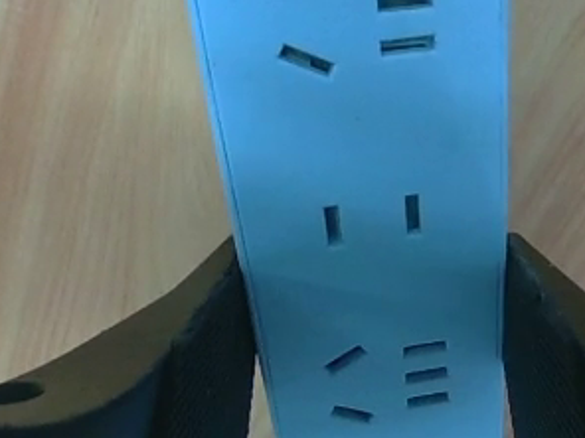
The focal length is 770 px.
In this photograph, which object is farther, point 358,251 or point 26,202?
point 26,202

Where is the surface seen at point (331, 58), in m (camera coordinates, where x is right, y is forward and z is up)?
(0.005, 0.103, 0.022)

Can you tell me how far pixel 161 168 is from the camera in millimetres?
150

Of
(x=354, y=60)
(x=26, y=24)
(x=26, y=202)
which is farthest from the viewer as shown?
(x=26, y=202)

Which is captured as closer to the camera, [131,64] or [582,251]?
[131,64]

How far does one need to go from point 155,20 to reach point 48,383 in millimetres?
71

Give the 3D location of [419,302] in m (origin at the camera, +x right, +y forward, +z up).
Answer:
(0.021, 0.127, -0.014)

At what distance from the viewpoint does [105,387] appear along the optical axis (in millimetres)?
80

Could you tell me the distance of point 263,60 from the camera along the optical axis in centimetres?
10.3

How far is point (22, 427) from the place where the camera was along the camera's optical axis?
0.044m

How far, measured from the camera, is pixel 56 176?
152mm

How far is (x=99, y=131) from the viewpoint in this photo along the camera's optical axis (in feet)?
0.478

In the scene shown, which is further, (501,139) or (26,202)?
(26,202)

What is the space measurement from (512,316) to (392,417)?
0.155 ft

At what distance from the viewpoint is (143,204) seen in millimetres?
155

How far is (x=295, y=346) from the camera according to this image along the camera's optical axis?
0.131 m

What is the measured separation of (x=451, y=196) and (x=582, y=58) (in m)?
0.042

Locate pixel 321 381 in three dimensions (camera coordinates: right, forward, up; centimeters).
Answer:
(0.5, 13.5, -2.8)

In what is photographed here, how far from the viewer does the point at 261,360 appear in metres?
0.114

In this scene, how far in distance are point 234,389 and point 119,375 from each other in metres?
0.016

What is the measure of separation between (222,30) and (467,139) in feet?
0.126

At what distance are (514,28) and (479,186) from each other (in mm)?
34

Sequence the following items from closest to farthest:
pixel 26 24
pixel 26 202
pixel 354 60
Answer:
pixel 354 60, pixel 26 24, pixel 26 202
